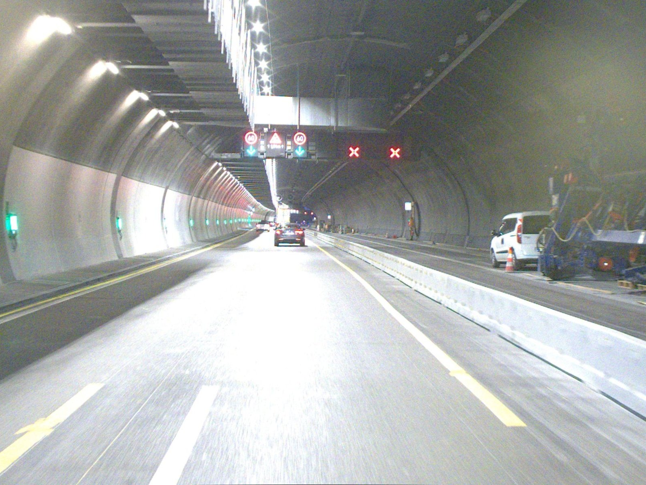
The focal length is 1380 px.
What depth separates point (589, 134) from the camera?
4572 centimetres

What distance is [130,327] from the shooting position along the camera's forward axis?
19502mm

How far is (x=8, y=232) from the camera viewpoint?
29.7 metres

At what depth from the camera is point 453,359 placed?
15.4 m

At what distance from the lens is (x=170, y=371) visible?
13.8m

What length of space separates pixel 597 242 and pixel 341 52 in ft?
67.7

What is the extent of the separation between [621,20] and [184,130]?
27.2m

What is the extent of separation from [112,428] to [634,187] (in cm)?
2550

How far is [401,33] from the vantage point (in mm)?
48000

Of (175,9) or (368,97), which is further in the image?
(368,97)

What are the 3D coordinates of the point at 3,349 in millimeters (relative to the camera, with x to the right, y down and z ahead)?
(-3725, 1238, 16075)

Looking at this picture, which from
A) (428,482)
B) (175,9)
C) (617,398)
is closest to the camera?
(428,482)

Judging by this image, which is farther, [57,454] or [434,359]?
[434,359]

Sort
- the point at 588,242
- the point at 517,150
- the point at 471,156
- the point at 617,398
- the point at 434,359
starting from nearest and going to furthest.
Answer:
the point at 617,398, the point at 434,359, the point at 588,242, the point at 517,150, the point at 471,156

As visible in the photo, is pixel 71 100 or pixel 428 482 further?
pixel 71 100

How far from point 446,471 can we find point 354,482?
2.18 feet

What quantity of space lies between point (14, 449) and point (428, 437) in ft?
9.43

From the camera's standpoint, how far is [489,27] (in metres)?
42.2

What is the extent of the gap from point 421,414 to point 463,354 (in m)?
5.17

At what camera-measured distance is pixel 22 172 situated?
3080cm

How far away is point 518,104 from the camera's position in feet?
170

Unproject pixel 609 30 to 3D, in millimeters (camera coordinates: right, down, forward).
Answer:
(7141, -5225, 34505)

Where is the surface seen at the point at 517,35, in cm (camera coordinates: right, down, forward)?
(580, -613, 4134)
